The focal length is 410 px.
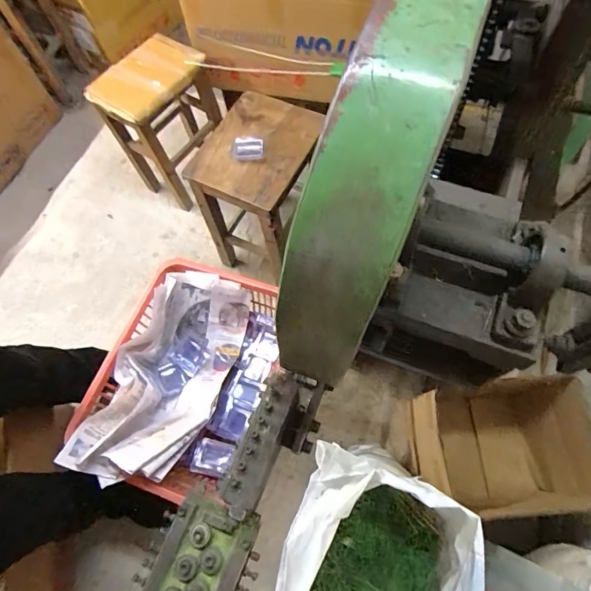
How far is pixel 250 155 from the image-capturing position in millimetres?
1004

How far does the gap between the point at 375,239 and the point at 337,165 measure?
49 millimetres

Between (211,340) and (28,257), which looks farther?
(28,257)

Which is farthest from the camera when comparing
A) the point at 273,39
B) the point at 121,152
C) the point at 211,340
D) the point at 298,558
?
the point at 121,152

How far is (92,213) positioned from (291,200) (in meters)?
0.812

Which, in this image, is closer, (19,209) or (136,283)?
(136,283)

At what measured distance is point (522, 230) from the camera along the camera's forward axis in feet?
1.404

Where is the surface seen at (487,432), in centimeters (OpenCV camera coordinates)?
(53.5, 38.2, 112.7)

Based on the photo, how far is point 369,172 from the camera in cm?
23.3

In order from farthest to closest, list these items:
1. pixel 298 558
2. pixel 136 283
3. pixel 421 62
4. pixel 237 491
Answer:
1. pixel 136 283
2. pixel 298 558
3. pixel 237 491
4. pixel 421 62

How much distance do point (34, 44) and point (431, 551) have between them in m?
2.152

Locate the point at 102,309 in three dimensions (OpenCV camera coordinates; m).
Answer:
(-0.666, 0.049, 1.396)

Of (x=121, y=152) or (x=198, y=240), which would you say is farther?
(x=121, y=152)

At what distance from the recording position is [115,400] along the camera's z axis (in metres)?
0.894

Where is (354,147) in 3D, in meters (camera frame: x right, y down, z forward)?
(0.034, -0.085, 0.234)

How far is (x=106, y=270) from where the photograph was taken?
1.505 metres

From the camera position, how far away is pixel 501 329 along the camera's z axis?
0.388 metres

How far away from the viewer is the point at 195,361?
99.6cm

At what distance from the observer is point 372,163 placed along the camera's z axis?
233mm

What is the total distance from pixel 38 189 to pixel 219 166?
52.53 inches

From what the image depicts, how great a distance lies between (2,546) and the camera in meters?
0.644

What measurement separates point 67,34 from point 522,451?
2.403 m

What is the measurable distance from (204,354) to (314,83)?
2.932 feet
